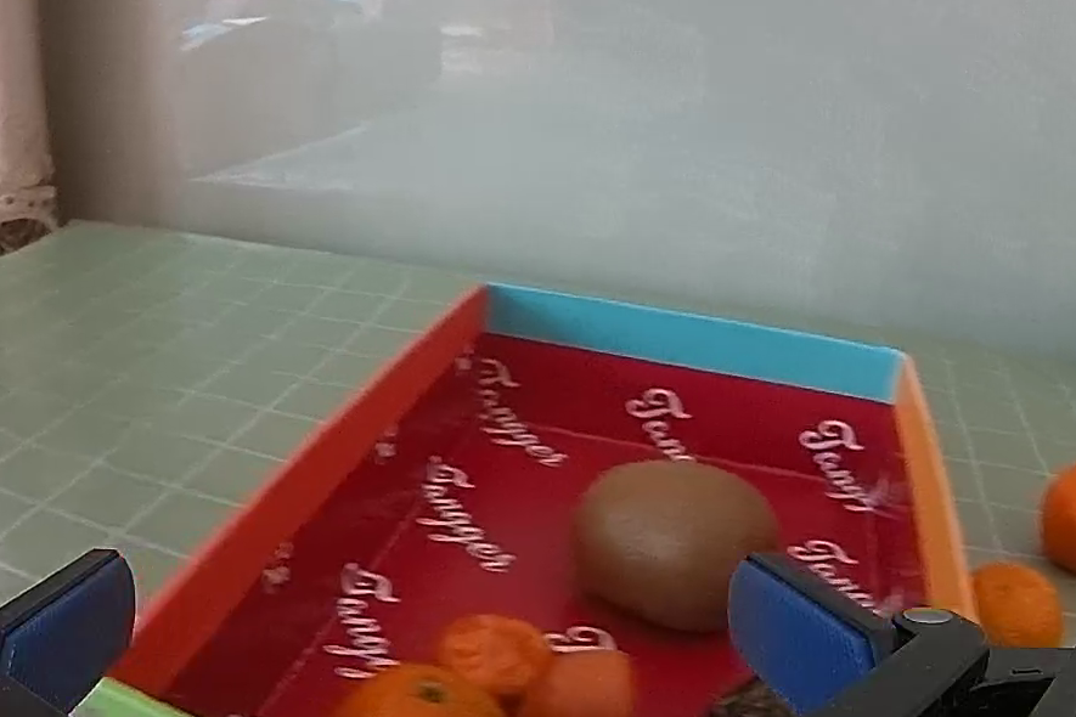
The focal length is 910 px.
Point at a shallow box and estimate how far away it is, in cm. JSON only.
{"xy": [303, 486], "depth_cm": 22.9}
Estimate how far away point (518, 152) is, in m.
0.541
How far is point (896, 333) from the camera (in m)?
0.460
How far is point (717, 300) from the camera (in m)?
0.524
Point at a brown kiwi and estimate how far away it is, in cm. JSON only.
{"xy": [680, 547], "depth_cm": 23.2}
